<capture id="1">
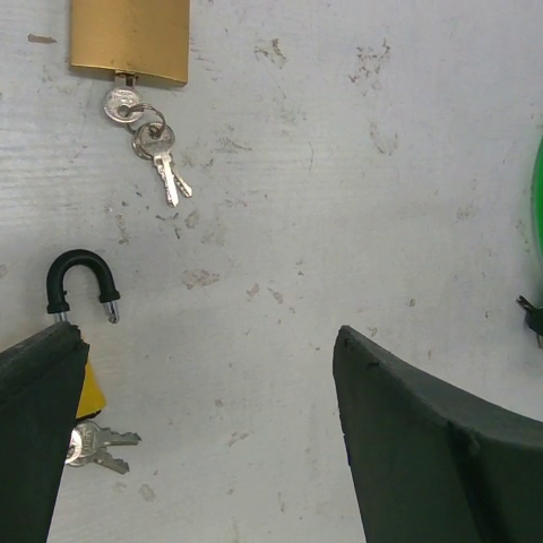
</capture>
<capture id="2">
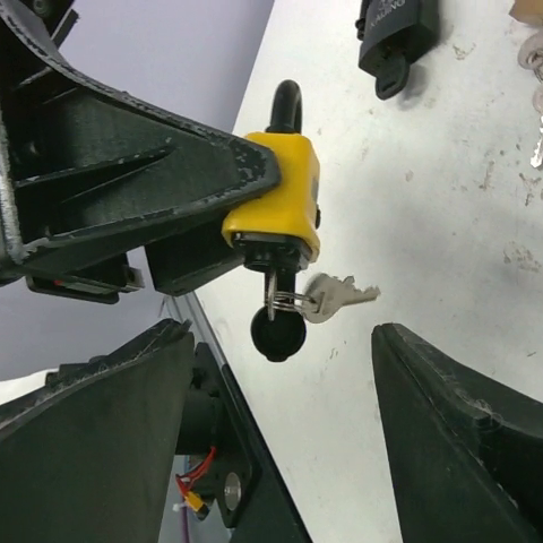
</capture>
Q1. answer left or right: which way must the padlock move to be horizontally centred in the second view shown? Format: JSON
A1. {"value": "left"}

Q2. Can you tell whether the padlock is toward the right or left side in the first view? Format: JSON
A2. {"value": "left"}

